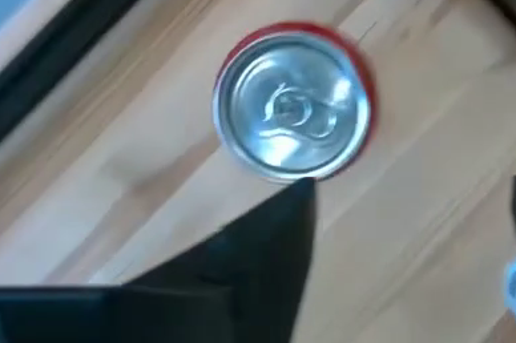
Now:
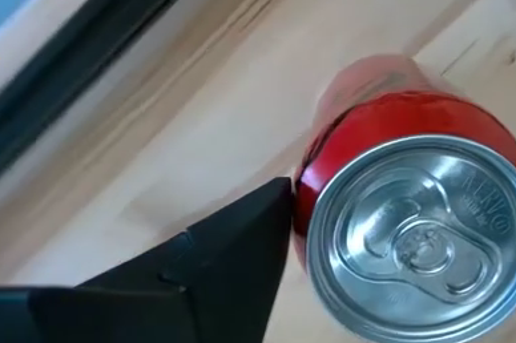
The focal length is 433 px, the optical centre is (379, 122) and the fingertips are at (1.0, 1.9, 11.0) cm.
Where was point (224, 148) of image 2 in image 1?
[180, 115]
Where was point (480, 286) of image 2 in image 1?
[332, 132]
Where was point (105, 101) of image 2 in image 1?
[84, 81]
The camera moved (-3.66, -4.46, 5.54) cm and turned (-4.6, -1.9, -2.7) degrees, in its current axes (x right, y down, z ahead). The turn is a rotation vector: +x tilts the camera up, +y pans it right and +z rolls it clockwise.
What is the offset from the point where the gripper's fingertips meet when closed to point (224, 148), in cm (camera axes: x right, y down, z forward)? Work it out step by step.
Match in image 1: (180, 115)
Lens distortion: small
With the camera's turn undone = (180, 115) rotated by (4.6, 1.9, 2.7) degrees = (197, 72)
Parallax in y = 72 - 148 = -76 px
Pixels from centre = 72 - 122 = -50 px
Depth = (focal length * move down - pixels from centre * move ahead) / parallax = (433 * (-4.46) - (-50) * 5.54) / (-76) = (-1931.18 - (-277)) / (-76) = -1654.18 / (-76) = 21.8 cm
Right of the camera = (x - centre x) * depth / focal length = (224 - 379) * 21.8 / 433 = -7.8 cm
Down from the camera = (y - centre y) * depth / focal length = (148 - 122) * 21.8 / 433 = 1.3 cm
Offset = (right, down, depth) - fingertips = (-7.8, 1.3, 21.8) - (1.0, 1.9, 11.0) = (-8.8, -0.6, 10.8) cm
Between the fingers? no
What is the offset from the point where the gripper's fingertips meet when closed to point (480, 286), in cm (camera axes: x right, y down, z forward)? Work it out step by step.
Match in image 1: (332, 132)
Lens distortion: small
With the camera's turn undone = (332, 132) rotated by (4.6, 1.9, 2.7) degrees = (347, 95)
Parallax in y = 95 - 286 = -191 px
Pixels from centre = 95 - 122 = -27 px
Depth = (focal length * move down - pixels from centre * move ahead) / parallax = (433 * (-4.46) - (-27) * 5.54) / (-191) = (-1931.18 - (-149.58)) / (-191) = -1781.6 / (-191) = 9.3 cm
Right of the camera = (x - centre x) * depth / focal length = (480 - 379) * 9.3 / 433 = 2.2 cm
Down from the camera = (y - centre y) * depth / focal length = (286 - 122) * 9.3 / 433 = 3.5 cm
Offset = (right, down, depth) - fingertips = (2.2, 3.5, 9.3) - (1.0, 1.9, 11.0) = (1.2, 1.6, -1.7) cm
Between the fingers? maybe
